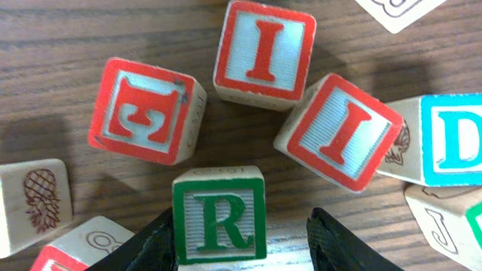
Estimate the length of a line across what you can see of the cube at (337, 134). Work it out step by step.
Actual size: about 3.1 cm
Edges: (314, 172), (364, 92)
Size in pixels = sqrt((364 - 314)^2 + (172 - 92)^2) = 94 px
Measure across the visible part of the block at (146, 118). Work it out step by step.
Actual size: about 3.0 cm
Edges: (137, 157), (159, 68)
Size in pixels = sqrt((159 - 137)^2 + (157 - 68)^2) = 92 px
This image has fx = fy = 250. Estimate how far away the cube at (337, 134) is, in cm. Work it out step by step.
Distance = focal length * actual size / size in pixels = 250 * 3.1 / 94 = 8.2 cm
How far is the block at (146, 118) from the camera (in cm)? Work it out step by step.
Distance = focal length * actual size / size in pixels = 250 * 3.0 / 92 = 8.2 cm
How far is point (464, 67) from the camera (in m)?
0.111
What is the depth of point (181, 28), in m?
0.109
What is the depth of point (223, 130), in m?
0.109
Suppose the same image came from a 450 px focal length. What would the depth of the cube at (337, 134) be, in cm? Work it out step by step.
Distance = focal length * actual size / size in pixels = 450 * 3.1 / 94 = 14.8 cm
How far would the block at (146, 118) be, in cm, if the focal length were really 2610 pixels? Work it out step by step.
Distance = focal length * actual size / size in pixels = 2610 * 3.0 / 92 = 85.1 cm
